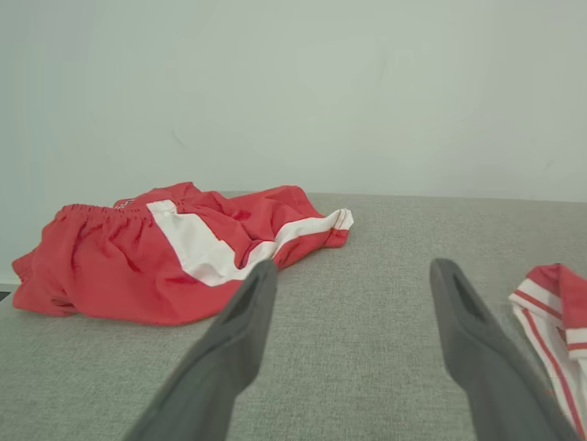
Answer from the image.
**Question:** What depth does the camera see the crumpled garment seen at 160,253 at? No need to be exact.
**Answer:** about 318 millimetres

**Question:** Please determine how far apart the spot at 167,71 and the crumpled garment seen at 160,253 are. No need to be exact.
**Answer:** about 375 millimetres

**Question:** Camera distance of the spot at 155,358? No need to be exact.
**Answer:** about 251 millimetres

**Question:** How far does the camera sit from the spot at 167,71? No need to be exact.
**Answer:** about 595 millimetres

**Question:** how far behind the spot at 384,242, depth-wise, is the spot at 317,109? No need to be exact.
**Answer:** about 239 millimetres

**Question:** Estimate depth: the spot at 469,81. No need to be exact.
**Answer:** about 517 millimetres

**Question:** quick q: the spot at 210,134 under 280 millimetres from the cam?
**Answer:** no

